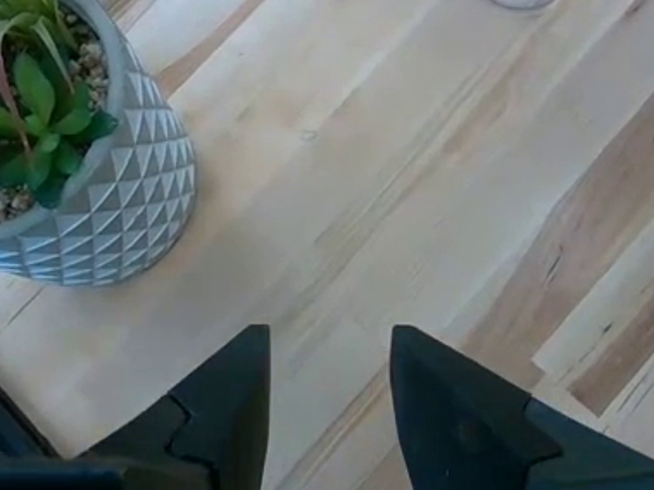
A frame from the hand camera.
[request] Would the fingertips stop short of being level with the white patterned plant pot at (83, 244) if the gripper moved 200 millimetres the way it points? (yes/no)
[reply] no
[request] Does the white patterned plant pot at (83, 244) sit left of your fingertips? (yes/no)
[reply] yes
